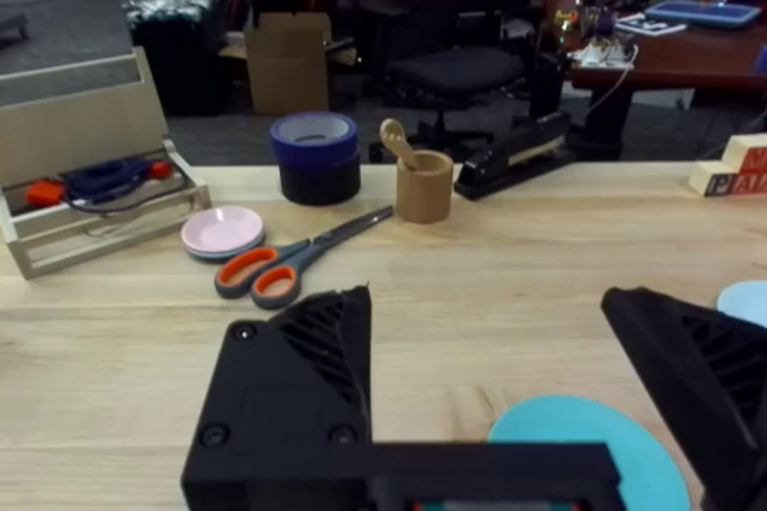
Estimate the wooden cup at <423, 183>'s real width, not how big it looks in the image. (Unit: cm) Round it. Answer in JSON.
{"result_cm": 6}
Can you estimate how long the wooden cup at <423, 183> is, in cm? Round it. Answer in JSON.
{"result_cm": 8}
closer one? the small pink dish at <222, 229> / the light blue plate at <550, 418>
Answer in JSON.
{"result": "light blue plate"}
